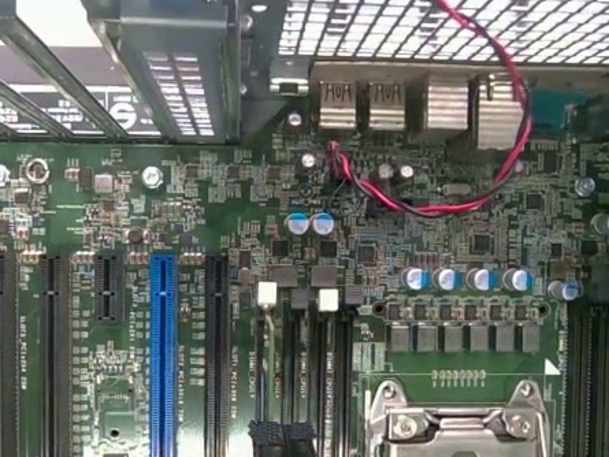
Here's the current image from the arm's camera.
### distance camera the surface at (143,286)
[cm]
20.2 cm.

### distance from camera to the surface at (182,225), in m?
Roughly 0.205 m.

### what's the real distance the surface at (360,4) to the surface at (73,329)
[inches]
That's roughly 6.0 in.

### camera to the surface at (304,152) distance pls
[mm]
212 mm, roughly.

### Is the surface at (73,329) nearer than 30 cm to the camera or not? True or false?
true

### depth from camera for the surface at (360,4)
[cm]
14.1 cm or so.

